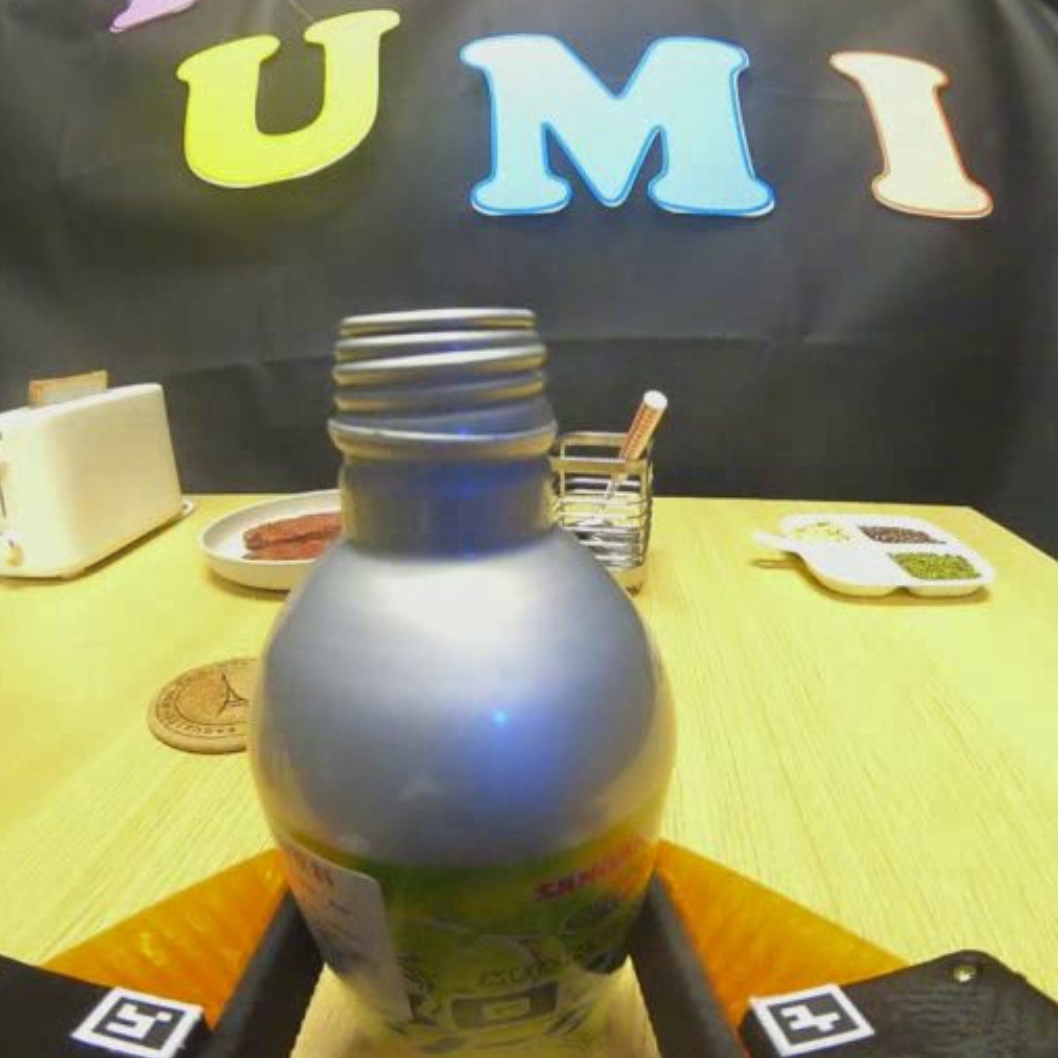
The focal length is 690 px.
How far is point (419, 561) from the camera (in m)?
0.084
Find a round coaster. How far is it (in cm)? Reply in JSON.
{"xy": [203, 707], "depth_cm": 31.8}
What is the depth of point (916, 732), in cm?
26.3
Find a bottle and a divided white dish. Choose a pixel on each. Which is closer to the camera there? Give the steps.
Bottle: pixel (463, 739), depth ~ 7.7 cm
Divided white dish: pixel (877, 555), depth ~ 44.3 cm
Depths: 7.7 < 44.3
Closer to the camera: bottle
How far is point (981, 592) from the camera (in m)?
0.388
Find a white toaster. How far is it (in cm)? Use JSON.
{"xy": [72, 477], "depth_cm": 52.6}
